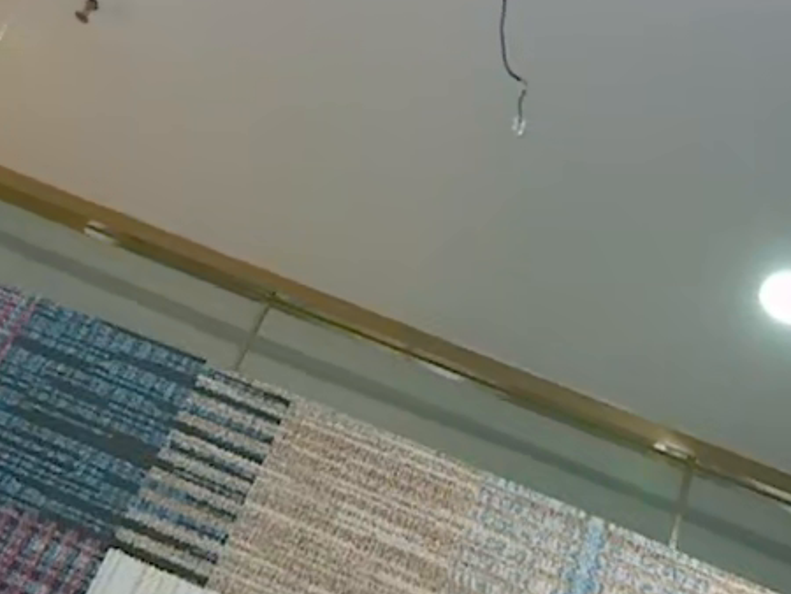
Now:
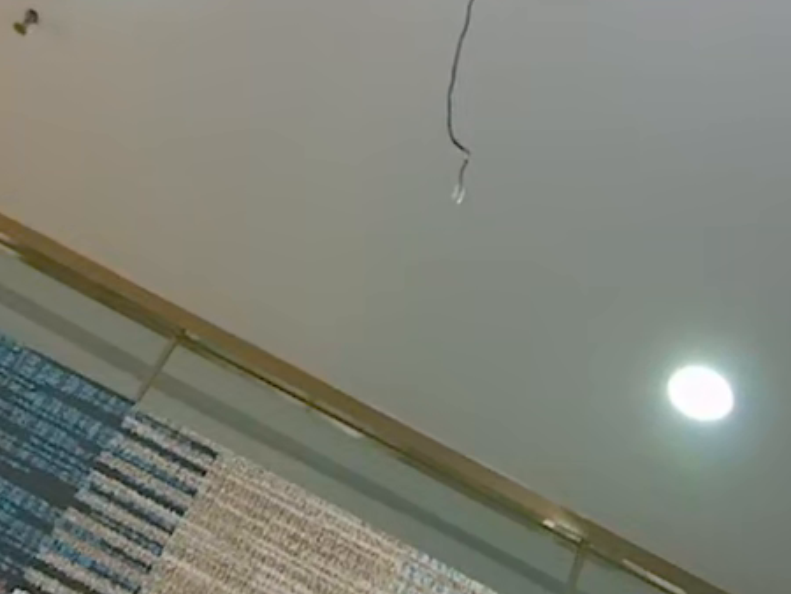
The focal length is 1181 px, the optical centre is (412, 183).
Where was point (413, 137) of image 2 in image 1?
[476, 76]
